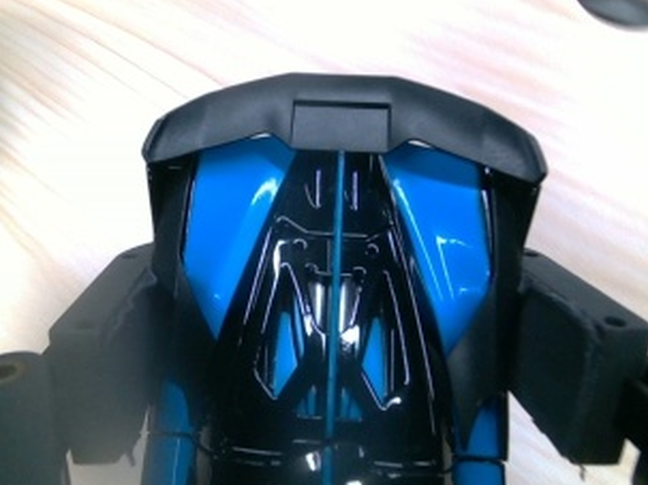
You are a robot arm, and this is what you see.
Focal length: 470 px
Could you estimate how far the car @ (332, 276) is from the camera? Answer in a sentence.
I'd estimate 7.4 cm.

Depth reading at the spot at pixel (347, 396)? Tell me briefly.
Around 7.1 cm.

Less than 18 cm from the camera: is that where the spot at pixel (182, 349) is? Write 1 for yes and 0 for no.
1

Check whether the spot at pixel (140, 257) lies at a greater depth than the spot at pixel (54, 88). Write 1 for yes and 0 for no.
0

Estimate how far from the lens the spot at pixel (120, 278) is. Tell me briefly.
About 7.5 cm from the camera.

